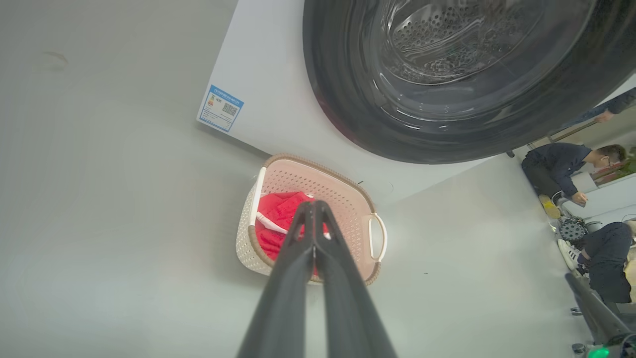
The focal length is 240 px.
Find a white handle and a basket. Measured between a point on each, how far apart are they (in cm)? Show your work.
White handle: at (378, 257), depth ≈ 51.2 cm
Basket: at (290, 174), depth ≈ 53.1 cm
Offset across the image ≈ 25.7 cm
Depth offset = 53.1 − 51.2 = 1.9 cm
Total distance = √(offset across the image² + depth offset²) = √(25.7² + 1.9²) = 25.8 cm
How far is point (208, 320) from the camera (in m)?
0.42
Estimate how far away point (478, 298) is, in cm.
97.7
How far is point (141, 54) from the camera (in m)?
0.54
